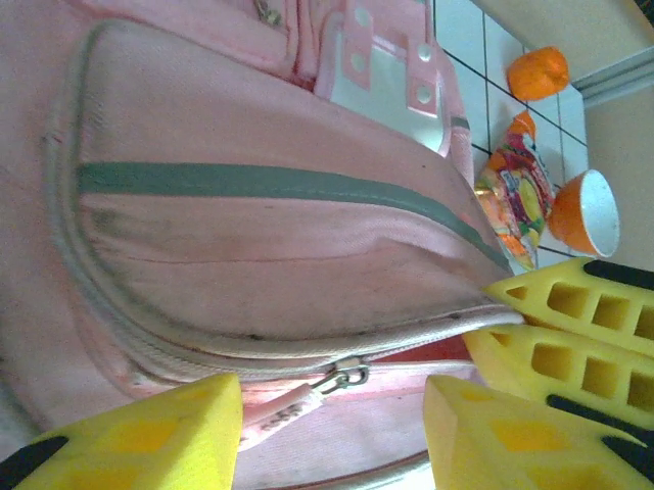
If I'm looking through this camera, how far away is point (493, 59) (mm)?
522 mm
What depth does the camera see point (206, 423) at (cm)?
7.0 cm
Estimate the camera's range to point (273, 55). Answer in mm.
213 mm
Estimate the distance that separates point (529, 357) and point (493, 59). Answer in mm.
507 mm
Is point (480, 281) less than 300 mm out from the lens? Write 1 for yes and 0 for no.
1
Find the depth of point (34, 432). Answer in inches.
5.1 in
